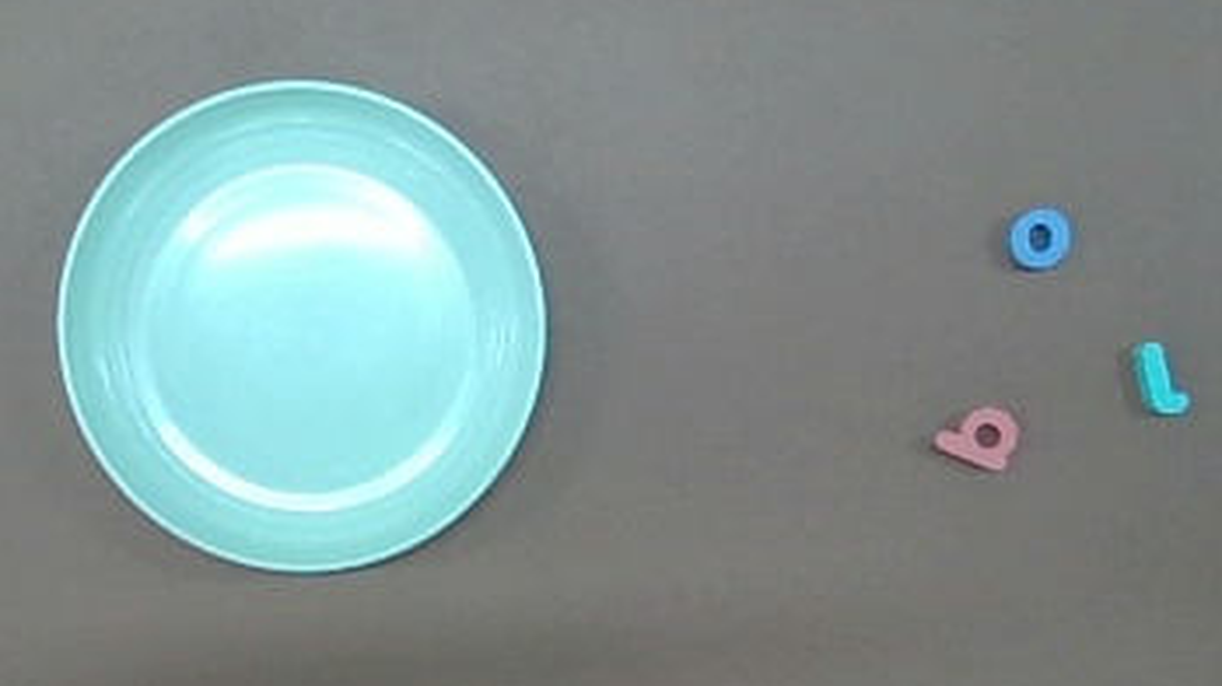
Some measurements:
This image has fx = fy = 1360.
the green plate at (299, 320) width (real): 0.197 m
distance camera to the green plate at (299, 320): 0.571 m
